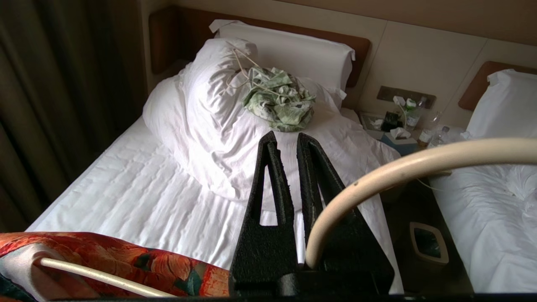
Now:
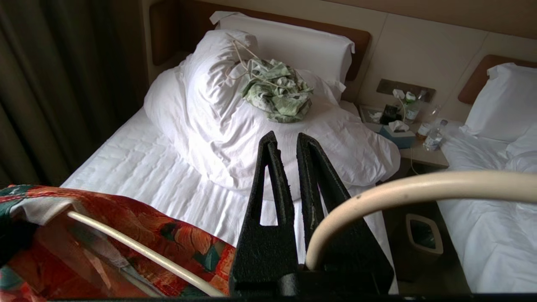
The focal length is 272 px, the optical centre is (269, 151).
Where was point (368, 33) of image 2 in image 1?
[368, 41]
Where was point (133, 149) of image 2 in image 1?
[132, 159]
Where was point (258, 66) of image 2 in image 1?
[259, 74]
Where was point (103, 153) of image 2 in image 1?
[101, 164]
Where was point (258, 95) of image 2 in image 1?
[260, 104]
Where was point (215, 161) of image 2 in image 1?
[216, 171]
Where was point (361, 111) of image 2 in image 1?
[361, 118]
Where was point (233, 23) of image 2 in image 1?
[233, 31]
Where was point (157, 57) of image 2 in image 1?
[156, 65]
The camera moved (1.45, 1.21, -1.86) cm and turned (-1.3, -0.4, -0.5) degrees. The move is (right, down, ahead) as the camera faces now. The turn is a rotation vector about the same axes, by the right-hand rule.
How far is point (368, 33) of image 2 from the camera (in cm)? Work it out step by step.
Same point in image 1: (368, 41)
Lens distortion: small
With the camera's turn undone = (368, 41) rotated by (1.3, 0.4, 0.5) degrees = (372, 34)
Parallax in x = 372 - 368 = 4 px, too small to triangulate
Estimated depth: about 147.8 cm
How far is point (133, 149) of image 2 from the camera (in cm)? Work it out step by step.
Same point in image 1: (132, 159)
Lens distortion: small
With the camera's turn undone = (132, 159) rotated by (1.3, 0.4, 0.5) degrees = (134, 152)
Parallax in y = 152 - 149 = 3 px, too small to triangulate
Estimated depth: about 113.2 cm
